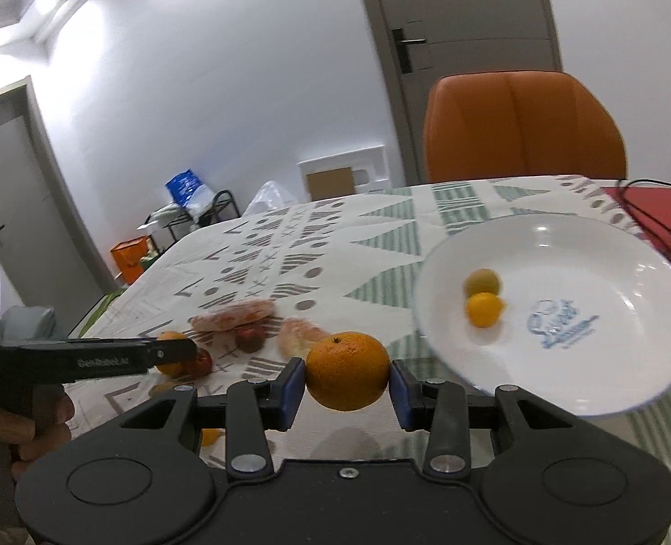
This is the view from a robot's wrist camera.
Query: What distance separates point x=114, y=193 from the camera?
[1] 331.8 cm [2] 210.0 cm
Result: 2
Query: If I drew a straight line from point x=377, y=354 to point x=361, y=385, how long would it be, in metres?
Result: 0.014 m.
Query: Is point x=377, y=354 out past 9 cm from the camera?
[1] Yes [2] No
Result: 1
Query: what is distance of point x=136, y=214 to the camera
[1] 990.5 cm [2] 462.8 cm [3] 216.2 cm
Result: 3
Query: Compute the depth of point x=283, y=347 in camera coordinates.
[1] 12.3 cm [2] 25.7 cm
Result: 2
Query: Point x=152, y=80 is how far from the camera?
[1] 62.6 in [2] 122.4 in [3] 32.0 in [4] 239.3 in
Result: 1
